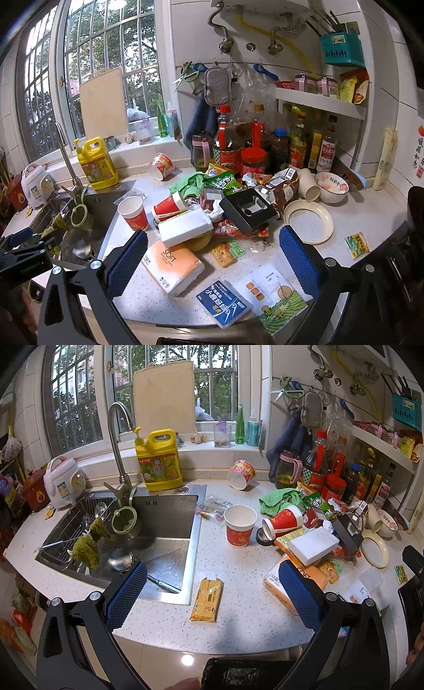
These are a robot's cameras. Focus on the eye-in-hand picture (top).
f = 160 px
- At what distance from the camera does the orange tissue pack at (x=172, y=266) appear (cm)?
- 26.9 cm
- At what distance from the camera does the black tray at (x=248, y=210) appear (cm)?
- 35.2 cm
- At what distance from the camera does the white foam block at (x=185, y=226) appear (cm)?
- 29.5 cm
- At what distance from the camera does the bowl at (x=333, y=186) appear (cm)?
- 45.2 cm
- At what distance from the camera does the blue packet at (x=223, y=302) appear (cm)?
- 21.8 cm
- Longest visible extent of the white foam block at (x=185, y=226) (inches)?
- 3.9 in
